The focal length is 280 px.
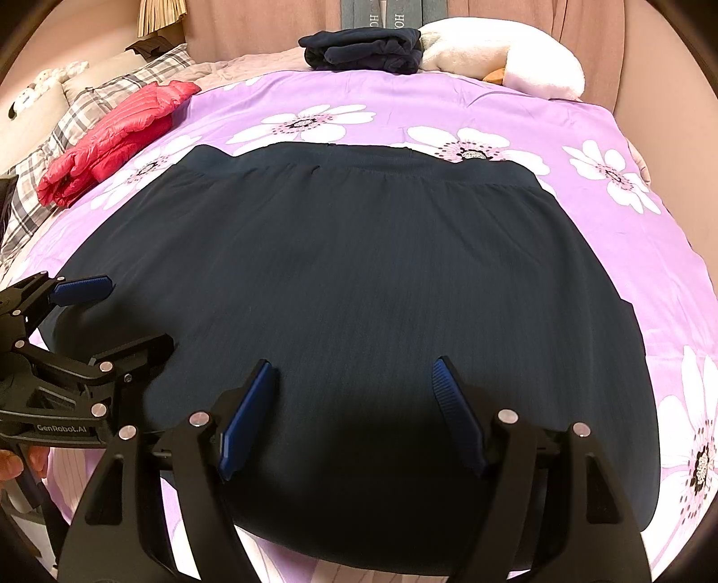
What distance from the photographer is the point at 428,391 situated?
11.1 centimetres

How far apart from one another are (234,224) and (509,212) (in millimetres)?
209

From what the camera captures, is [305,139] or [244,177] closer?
[244,177]

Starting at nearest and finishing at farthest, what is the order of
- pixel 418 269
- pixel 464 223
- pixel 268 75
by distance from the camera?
pixel 418 269 < pixel 464 223 < pixel 268 75

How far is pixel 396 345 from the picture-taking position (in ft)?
0.412

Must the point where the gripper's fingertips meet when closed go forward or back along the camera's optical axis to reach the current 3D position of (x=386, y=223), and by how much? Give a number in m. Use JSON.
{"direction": "forward", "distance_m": 0.048}

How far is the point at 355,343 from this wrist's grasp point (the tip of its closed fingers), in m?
0.012

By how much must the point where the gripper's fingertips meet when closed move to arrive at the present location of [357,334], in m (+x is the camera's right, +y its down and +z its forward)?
(0.000, -0.016, 0.001)

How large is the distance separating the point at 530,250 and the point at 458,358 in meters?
0.095

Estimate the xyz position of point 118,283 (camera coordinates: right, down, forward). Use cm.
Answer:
(-19.7, -0.7, 16.7)

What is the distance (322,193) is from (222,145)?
1.079 ft

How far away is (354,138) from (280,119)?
0.702 feet

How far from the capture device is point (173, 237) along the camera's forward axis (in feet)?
0.629

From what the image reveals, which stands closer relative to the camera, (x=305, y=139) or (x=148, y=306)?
(x=148, y=306)

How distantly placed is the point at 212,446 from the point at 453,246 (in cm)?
15.8

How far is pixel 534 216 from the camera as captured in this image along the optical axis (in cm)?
17.4

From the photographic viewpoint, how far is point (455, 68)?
0.509 m

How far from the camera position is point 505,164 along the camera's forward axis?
22.7 centimetres

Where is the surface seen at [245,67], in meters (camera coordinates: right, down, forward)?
(-0.456, -0.928, 0.794)

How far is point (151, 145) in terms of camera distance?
50.3 cm

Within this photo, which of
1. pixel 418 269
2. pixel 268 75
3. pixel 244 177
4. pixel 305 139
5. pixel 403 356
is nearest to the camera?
pixel 403 356

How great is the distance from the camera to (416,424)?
4.07 inches

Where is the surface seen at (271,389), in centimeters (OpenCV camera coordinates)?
(-3.7, 4.3, 11.1)

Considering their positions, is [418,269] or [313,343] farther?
[418,269]

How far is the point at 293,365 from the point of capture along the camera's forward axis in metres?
0.123

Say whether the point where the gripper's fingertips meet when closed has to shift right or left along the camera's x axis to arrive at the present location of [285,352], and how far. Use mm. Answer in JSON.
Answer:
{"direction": "left", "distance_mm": 35}

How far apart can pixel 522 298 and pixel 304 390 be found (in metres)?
0.122
